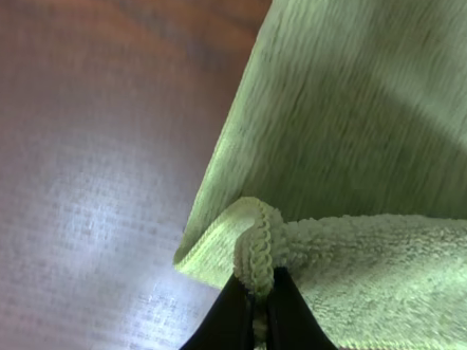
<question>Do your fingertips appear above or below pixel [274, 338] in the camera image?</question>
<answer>Above.</answer>
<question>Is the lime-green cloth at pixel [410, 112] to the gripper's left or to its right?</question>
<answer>Right.</answer>
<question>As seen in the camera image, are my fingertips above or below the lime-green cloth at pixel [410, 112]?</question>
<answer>Below.</answer>
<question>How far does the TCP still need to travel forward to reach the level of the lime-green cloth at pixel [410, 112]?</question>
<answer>6.0 centimeters.</answer>
